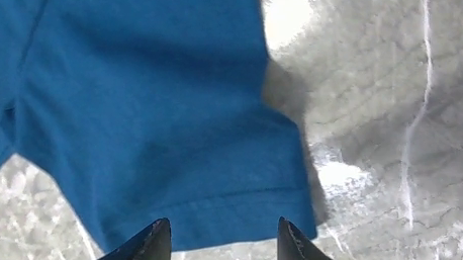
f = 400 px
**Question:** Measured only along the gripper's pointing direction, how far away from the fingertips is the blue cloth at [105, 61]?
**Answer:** About 0.095 metres along the axis.

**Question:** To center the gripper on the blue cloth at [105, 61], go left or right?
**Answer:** Left.

